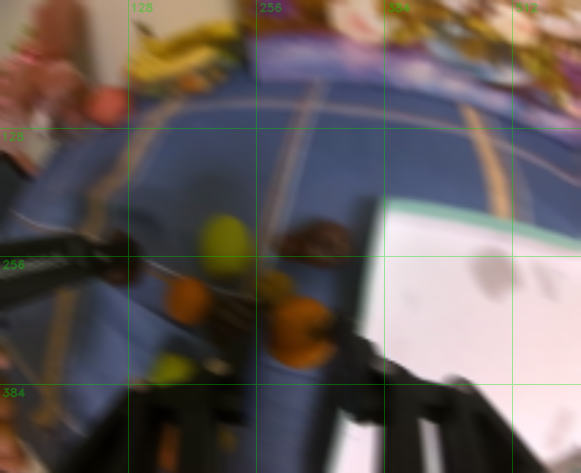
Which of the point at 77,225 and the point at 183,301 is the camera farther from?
the point at 77,225
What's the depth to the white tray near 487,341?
0.143 m
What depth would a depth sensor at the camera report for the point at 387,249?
0.189 m
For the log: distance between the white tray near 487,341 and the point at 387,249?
0.109 m
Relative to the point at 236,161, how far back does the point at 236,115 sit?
0.039 m
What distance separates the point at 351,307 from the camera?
0.177 m
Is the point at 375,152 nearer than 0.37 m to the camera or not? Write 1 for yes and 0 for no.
1
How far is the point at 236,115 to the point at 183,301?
0.227 m
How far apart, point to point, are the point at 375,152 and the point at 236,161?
0.136 m
